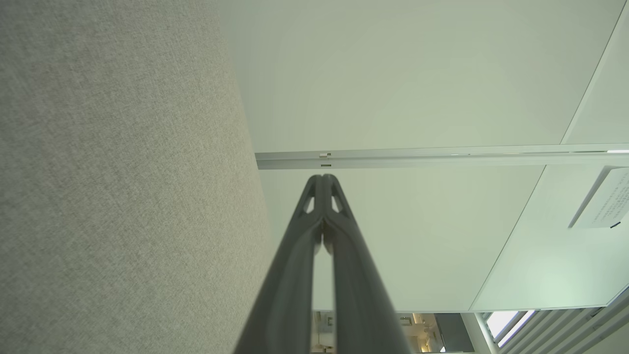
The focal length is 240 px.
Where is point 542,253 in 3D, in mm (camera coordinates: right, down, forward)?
(940, 362, 954)

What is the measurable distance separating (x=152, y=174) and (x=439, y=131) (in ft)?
2.387

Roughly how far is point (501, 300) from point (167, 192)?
152.0 centimetres

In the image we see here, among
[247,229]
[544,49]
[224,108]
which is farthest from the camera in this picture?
[544,49]

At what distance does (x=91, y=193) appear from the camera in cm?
14.0

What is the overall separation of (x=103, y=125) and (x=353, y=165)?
0.705 m

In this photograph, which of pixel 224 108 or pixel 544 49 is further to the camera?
pixel 544 49

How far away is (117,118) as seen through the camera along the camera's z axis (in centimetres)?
15.9

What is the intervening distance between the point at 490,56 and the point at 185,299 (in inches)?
30.82

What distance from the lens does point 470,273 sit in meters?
1.049

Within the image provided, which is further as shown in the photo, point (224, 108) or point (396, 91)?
point (396, 91)

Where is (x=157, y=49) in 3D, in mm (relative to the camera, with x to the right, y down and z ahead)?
(-135, -100, 198)

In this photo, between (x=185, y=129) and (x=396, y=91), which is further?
(x=396, y=91)

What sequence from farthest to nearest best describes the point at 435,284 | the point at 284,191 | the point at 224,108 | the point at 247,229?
the point at 435,284
the point at 284,191
the point at 247,229
the point at 224,108

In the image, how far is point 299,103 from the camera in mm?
697

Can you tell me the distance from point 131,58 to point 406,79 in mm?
617

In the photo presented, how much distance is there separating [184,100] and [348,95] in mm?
510

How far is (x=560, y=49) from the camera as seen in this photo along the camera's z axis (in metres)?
0.564

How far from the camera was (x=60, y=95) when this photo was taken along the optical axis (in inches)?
4.89

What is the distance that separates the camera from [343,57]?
622 millimetres

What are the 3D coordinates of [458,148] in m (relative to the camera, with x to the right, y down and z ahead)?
(0.437, -0.058, 0.733)

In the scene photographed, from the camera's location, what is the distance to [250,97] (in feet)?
2.280

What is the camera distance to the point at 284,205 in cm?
91.8
